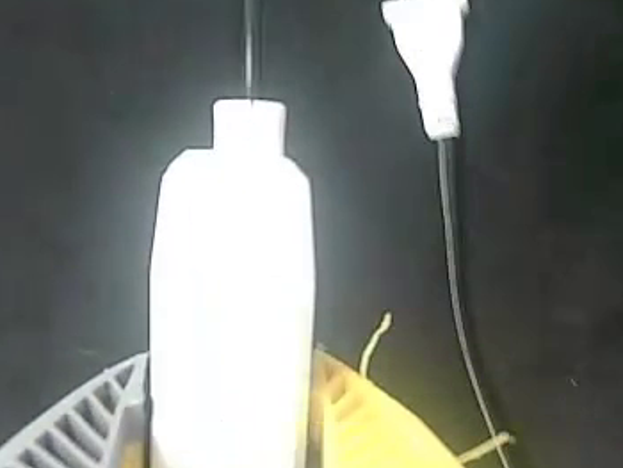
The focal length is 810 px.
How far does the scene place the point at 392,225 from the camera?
25.9 cm

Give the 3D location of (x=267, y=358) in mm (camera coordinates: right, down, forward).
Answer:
(-6, 18, 116)

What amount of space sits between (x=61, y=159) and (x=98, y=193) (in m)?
0.018

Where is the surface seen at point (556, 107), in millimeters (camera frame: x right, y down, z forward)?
(72, -37, 247)

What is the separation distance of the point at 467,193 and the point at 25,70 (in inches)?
6.08

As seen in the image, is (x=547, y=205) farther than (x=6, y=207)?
No

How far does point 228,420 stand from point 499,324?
15.7cm

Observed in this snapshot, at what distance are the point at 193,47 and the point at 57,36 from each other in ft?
0.159

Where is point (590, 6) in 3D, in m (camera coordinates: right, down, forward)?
(0.079, -0.065, 0.242)

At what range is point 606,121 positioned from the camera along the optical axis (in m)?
0.245

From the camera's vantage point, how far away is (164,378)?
0.116m

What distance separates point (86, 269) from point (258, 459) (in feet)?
0.585

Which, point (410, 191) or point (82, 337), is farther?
point (82, 337)

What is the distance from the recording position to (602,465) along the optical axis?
0.257 meters

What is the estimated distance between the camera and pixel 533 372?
0.844ft

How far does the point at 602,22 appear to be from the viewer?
0.793 ft

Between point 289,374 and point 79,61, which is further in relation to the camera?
point 79,61

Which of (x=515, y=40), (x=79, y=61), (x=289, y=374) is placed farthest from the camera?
(x=79, y=61)

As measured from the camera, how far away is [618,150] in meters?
0.245

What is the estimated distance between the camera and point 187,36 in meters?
0.265

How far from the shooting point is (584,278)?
0.251 meters

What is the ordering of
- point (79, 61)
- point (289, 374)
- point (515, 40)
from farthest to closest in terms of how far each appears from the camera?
point (79, 61) > point (515, 40) > point (289, 374)

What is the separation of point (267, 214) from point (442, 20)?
0.152 metres
